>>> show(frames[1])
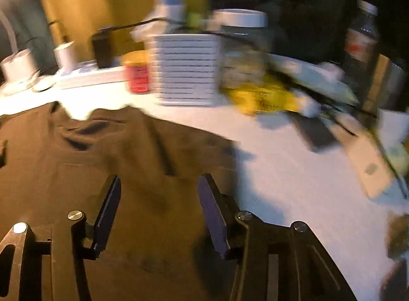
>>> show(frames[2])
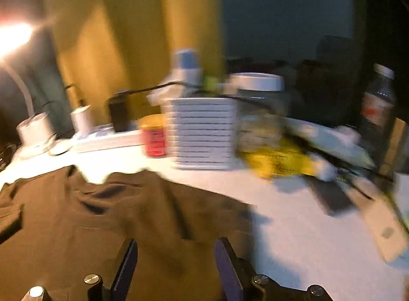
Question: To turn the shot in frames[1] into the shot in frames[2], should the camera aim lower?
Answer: no

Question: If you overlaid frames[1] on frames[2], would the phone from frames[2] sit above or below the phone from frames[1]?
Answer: below

